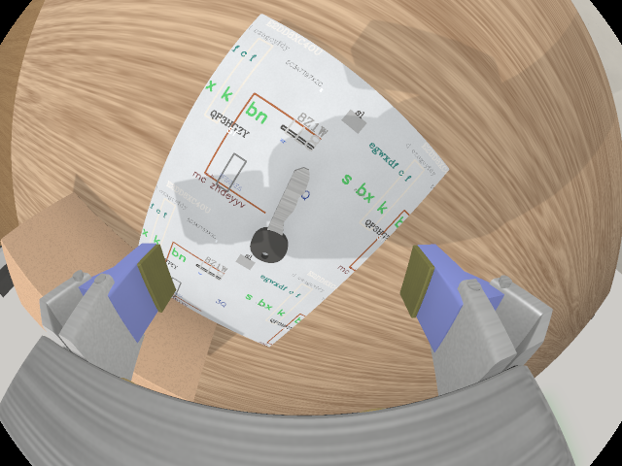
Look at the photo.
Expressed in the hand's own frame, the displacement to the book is 15 millimeters left, 32 millimeters up and 34 millimeters forward.
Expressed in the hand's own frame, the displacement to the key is 6 millimeters left, 1 millimeter up and 31 millimeters forward.
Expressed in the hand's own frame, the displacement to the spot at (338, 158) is 24 millimeters right, 36 millimeters up and 34 millimeters forward.
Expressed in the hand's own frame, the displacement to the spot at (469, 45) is 109 millimeters right, 117 millimeters up and 54 millimeters forward.
